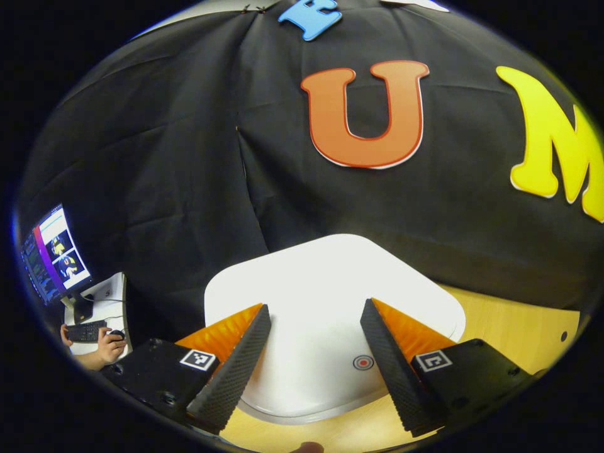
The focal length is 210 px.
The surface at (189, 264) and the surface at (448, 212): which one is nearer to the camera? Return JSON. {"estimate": "surface at (448, 212)"}
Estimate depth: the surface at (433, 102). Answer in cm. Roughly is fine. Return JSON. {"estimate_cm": 25}
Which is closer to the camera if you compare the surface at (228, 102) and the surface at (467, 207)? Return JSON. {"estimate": "surface at (467, 207)"}
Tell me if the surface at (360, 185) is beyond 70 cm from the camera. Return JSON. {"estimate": false}
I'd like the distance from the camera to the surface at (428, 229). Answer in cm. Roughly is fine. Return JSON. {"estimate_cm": 36}
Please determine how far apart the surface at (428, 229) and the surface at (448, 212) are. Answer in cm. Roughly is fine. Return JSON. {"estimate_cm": 6}
